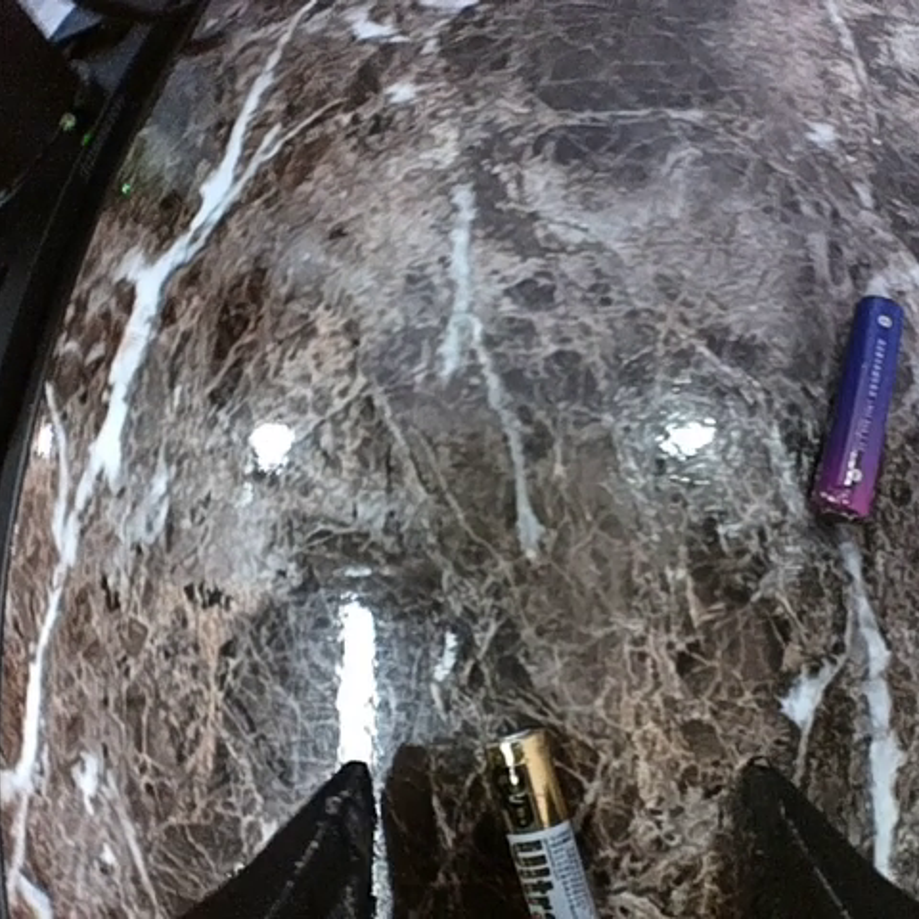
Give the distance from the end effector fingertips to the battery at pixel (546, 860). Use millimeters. About 11 millimeters
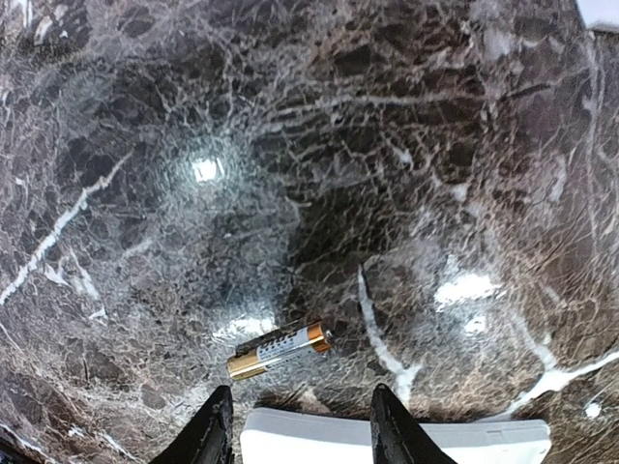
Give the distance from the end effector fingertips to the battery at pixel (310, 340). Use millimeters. About 22 millimeters
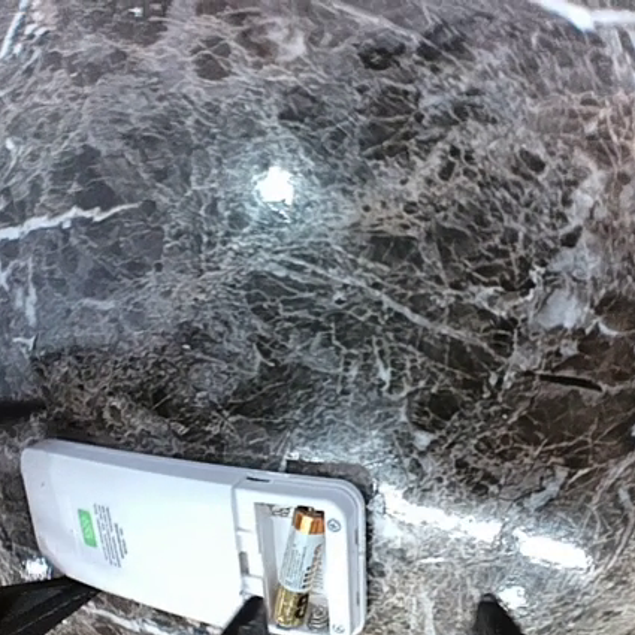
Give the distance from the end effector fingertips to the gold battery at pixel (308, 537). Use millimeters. About 48 millimeters
